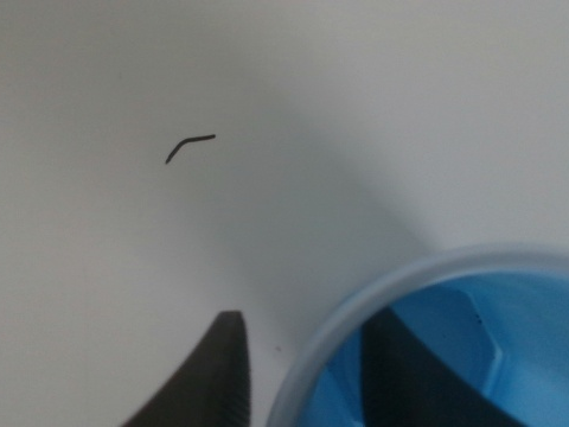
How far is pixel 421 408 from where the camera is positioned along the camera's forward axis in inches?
3.04

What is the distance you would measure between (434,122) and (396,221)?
1.18 inches

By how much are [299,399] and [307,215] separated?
0.164 feet

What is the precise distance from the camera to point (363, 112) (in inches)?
6.01

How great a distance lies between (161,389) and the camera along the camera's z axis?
0.09 meters

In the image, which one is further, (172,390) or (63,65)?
(63,65)

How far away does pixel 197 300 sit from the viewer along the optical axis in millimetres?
151

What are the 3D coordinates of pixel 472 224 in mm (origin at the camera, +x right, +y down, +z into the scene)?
(53, 3, 150)

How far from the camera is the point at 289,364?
149mm

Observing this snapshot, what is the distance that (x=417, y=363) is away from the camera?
90 millimetres

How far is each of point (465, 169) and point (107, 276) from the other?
10.5cm

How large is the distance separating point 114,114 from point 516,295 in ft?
0.40

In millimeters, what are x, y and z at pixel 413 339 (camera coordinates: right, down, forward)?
(24, 23, 99)

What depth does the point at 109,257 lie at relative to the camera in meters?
0.15

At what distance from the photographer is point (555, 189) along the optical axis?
0.15m

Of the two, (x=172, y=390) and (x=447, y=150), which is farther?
(x=447, y=150)

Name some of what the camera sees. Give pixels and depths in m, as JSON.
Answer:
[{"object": "cup", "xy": [504, 344], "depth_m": 0.143}]
